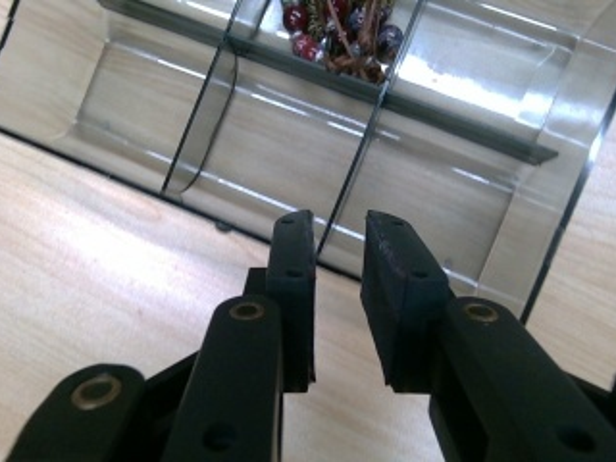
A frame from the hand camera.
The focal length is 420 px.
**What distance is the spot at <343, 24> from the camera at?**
16.1 centimetres

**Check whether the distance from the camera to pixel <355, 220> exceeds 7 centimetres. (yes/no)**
yes

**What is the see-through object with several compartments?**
A clear divided plastic tray

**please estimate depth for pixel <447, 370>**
6.9 centimetres

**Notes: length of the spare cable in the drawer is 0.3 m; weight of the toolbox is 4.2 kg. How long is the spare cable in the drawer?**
The spare cable in the drawer is 0.3 m long.

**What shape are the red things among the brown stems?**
They are small and round, like berries.

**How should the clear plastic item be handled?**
Grip it gently by an edge or divider so the plastic doesn't crack or get scratched.

